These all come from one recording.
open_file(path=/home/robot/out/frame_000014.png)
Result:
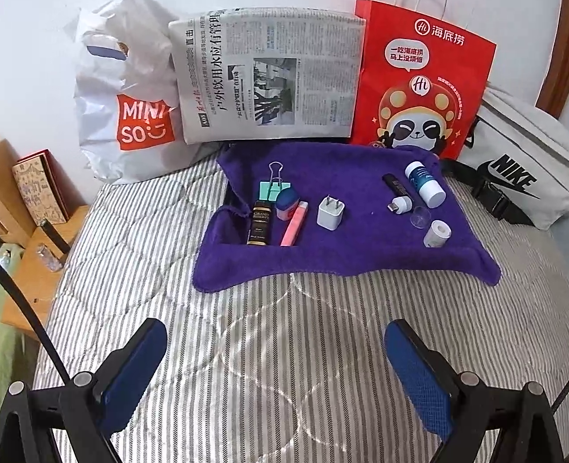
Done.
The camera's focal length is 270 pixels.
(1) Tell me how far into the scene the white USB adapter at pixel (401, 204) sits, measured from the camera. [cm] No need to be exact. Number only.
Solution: 35
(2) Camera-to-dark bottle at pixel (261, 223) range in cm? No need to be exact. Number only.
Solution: 34
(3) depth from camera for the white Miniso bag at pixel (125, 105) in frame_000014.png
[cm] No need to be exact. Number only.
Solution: 30
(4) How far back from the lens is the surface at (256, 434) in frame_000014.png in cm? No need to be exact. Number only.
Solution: 19
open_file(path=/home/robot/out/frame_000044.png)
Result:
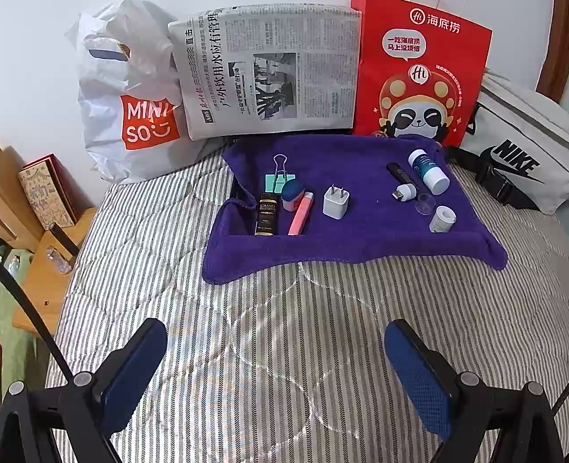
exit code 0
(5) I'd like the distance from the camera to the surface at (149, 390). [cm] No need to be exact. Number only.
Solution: 22
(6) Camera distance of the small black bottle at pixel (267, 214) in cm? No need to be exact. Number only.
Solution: 34
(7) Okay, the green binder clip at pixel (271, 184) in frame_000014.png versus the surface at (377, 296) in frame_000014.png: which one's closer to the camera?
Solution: surface at (377, 296) in frame_000014.png
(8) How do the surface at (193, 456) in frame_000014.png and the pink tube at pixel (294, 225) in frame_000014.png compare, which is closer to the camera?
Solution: surface at (193, 456) in frame_000014.png
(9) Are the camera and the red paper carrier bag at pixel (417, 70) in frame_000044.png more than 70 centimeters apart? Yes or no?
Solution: no
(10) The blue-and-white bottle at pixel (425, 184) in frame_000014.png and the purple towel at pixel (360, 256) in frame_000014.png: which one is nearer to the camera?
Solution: purple towel
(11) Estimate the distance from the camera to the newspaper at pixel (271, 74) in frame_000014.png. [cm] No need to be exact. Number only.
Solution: 34
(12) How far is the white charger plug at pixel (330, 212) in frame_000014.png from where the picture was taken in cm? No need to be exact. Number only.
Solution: 33
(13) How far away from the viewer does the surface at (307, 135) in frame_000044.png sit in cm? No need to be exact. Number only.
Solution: 42
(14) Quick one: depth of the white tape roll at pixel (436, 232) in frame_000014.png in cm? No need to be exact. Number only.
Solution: 31
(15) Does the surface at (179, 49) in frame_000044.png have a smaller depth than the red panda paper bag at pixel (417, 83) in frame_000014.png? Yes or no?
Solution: yes
